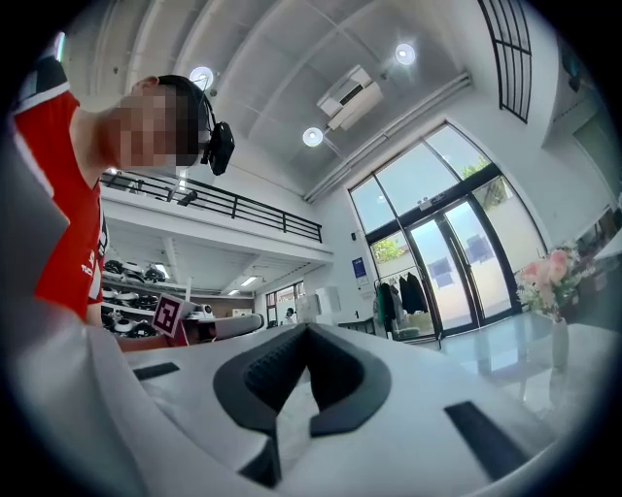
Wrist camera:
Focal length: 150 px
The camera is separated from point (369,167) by 3514 millimetres.
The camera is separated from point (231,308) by 5801 millimetres.
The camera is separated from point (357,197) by 4011 millimetres.
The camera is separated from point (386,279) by 2770 millimetres.
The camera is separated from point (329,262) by 3767 millimetres.
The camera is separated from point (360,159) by 3543 millimetres.
